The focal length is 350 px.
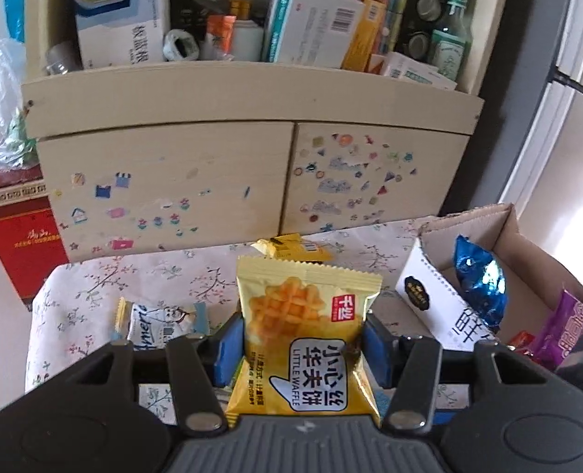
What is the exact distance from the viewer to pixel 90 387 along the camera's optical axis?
0.207ft

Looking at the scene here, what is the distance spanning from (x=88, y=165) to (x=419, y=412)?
0.34 m

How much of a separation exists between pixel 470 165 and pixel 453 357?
526 millimetres

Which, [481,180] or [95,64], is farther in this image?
[481,180]

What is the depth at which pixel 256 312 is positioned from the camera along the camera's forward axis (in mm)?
140

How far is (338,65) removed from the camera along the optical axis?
32.3 centimetres

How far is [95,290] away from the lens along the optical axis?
1.022 feet

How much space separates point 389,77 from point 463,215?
0.17 m

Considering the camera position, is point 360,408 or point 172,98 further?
point 172,98

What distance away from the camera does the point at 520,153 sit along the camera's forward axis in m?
0.43

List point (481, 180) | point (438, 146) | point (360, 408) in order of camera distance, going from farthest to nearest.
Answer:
point (481, 180)
point (438, 146)
point (360, 408)

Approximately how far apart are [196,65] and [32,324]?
0.32m

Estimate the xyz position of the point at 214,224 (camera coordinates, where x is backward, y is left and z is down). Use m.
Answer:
(-0.385, 0.088, -0.013)

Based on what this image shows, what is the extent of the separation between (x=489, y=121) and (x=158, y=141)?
0.48 meters

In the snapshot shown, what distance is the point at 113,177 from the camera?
0.31m

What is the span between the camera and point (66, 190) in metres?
0.29

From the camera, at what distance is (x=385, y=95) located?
350 millimetres

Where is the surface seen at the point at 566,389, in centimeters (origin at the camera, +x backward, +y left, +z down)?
(-5.5, -6.4, 3.6)

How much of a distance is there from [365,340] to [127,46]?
30.7cm

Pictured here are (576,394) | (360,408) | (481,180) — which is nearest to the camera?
(576,394)

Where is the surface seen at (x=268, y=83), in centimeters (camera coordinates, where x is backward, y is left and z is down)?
(-30.2, 2.3, -14.4)

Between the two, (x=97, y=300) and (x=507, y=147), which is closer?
(x=97, y=300)

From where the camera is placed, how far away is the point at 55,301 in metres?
0.29
